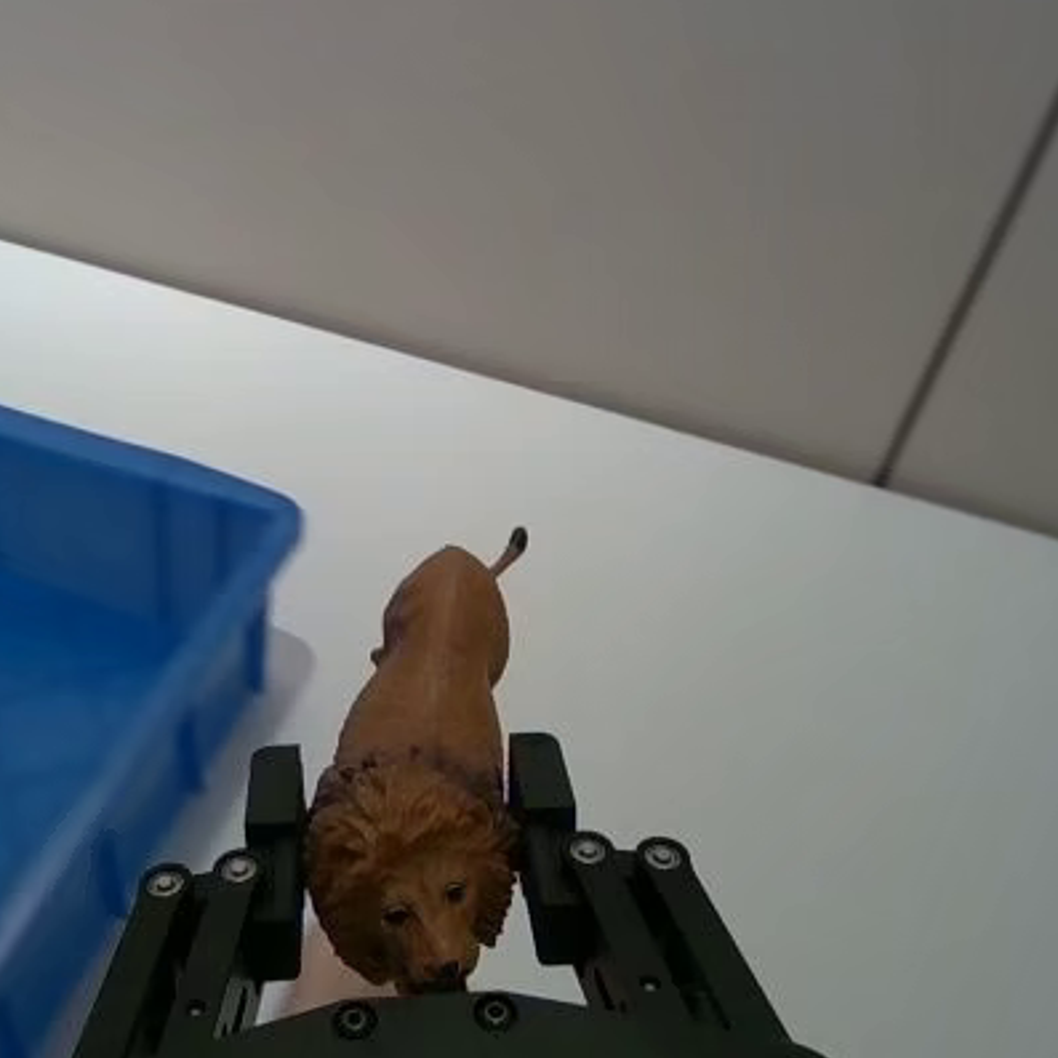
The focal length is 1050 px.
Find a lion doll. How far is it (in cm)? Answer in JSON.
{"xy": [430, 672], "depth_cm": 17.1}
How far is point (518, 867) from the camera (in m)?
0.156
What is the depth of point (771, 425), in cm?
52.4
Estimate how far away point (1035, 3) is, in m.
0.389
